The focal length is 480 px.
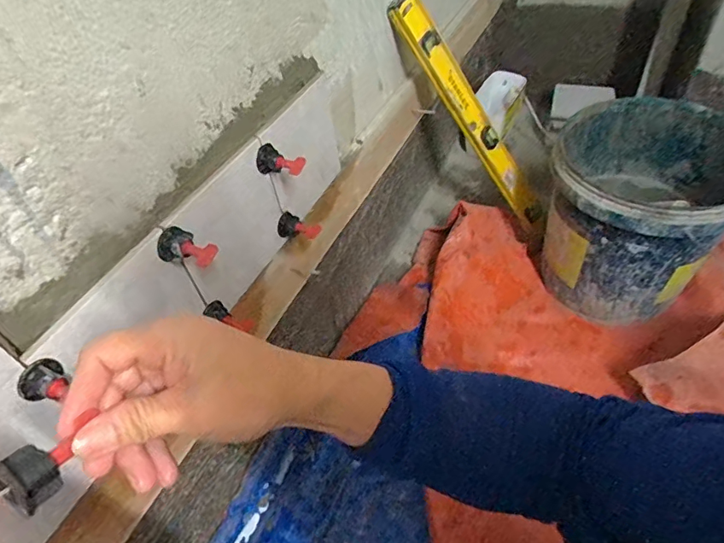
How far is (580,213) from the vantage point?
2.604ft

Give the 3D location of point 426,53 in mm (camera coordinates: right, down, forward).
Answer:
(105, -354, 775)

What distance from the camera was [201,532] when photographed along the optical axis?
0.665 m

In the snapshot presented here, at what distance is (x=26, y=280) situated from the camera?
34.7cm

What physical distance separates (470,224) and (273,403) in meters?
0.811

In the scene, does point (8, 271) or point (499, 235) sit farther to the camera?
point (499, 235)

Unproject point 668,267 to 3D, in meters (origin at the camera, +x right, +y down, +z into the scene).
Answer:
(0.513, -0.006, 0.802)

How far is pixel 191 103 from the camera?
1.455 feet

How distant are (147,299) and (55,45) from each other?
0.205m

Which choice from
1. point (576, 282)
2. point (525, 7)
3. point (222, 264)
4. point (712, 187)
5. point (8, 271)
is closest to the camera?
point (8, 271)

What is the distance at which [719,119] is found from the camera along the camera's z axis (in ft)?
2.702

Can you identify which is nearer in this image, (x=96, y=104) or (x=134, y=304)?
(x=96, y=104)

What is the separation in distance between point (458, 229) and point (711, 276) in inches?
21.21

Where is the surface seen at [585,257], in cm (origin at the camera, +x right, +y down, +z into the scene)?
(40.7, -2.6, 87.0)

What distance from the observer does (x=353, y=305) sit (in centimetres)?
97.1

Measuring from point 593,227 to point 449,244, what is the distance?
298mm

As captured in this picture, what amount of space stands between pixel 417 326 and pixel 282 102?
0.489m

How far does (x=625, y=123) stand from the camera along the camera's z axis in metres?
0.903

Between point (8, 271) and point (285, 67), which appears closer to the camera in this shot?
point (8, 271)

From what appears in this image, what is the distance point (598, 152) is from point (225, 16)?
0.826m

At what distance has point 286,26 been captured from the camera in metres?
0.536

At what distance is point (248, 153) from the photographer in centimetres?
50.4

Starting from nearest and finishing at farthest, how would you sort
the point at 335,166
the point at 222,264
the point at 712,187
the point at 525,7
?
the point at 222,264
the point at 335,166
the point at 712,187
the point at 525,7
